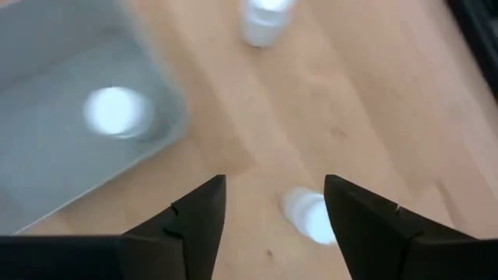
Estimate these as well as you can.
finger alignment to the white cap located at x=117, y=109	10.8cm left, 1.3cm up
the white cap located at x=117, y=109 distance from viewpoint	18.4cm
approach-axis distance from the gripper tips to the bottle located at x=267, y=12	14.0cm
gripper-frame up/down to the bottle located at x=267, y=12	8.3cm up
